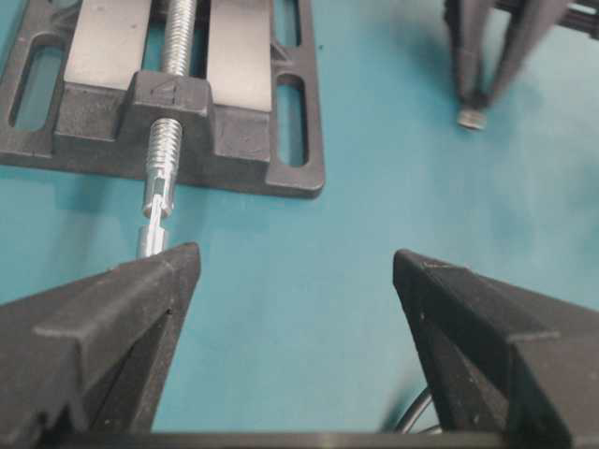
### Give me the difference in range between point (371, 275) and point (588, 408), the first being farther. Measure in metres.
Around 0.212 m

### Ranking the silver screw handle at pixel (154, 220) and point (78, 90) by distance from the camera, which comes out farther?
Point (78, 90)

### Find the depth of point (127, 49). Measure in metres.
Around 0.300 m

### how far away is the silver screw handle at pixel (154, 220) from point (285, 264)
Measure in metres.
Around 0.082 m

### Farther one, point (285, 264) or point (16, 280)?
Point (285, 264)

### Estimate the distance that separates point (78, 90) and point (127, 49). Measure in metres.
Around 0.038 m

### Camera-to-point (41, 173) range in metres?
Around 0.283 m

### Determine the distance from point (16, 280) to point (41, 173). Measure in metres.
Around 0.057 m

